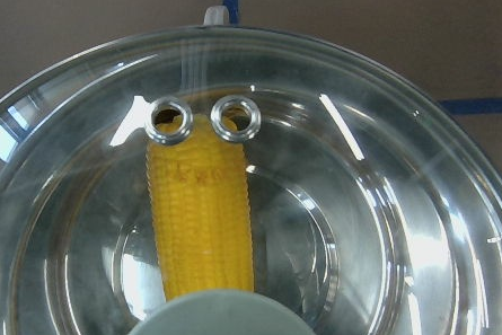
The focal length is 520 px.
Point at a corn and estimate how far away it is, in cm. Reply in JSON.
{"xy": [195, 176], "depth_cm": 24.8}
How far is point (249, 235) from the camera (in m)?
0.266
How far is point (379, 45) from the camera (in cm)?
33.3
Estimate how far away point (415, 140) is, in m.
0.209
